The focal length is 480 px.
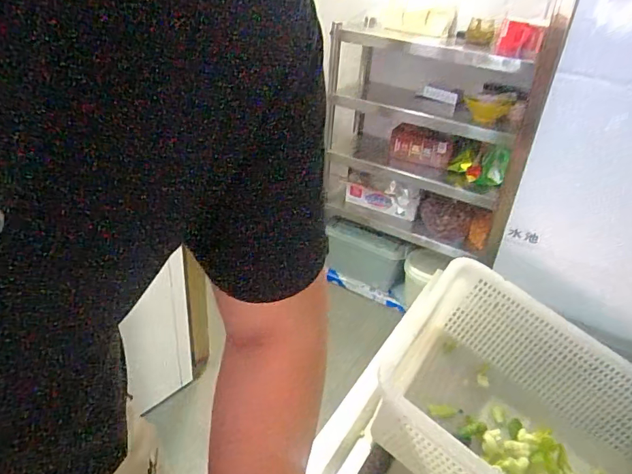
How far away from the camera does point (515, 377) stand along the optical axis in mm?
791

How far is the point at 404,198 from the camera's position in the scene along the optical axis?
1.837 meters

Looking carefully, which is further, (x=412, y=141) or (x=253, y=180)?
(x=412, y=141)

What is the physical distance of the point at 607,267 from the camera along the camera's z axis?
83.6 cm

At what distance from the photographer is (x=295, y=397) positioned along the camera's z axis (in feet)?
1.413

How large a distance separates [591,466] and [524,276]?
466 mm

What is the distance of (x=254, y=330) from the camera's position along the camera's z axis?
446 millimetres

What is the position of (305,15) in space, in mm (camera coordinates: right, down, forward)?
(-7, -137, 294)

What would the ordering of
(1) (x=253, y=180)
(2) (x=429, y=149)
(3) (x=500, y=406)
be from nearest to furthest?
(1) (x=253, y=180)
(3) (x=500, y=406)
(2) (x=429, y=149)

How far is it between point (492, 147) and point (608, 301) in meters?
0.833

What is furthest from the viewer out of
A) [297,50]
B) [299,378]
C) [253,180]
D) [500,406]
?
[500,406]

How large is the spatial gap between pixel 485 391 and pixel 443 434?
27.3 centimetres

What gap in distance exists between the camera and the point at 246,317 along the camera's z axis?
0.448m

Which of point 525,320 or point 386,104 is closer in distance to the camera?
point 525,320

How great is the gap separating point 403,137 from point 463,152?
243 millimetres

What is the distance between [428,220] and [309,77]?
1.705m

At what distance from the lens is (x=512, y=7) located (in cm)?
147.7

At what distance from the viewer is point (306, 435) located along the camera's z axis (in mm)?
424

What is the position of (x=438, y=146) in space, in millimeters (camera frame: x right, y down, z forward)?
(453, -337, 1768)

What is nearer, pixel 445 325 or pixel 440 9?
pixel 445 325

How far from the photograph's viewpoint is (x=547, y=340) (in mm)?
741

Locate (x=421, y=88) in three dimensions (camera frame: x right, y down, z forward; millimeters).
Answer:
(393, -556, 1784)

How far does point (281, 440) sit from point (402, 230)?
165.3cm
